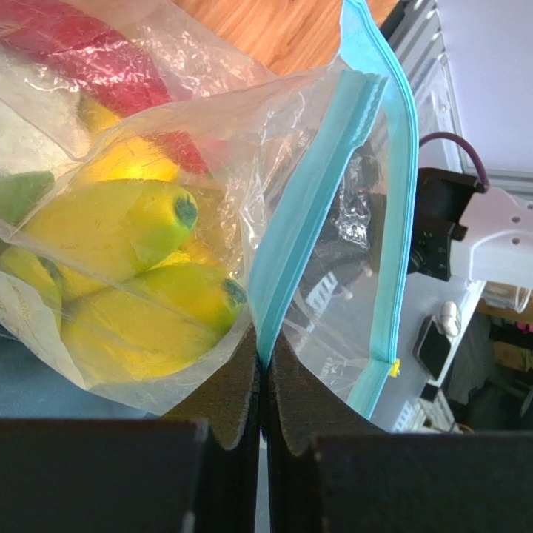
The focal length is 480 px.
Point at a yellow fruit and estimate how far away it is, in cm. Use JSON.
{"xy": [140, 330], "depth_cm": 15.7}
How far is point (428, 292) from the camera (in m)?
0.752
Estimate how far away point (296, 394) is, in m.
0.090
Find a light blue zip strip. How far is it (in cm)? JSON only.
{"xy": [275, 286], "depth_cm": 12.1}
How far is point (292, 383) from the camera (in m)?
0.097
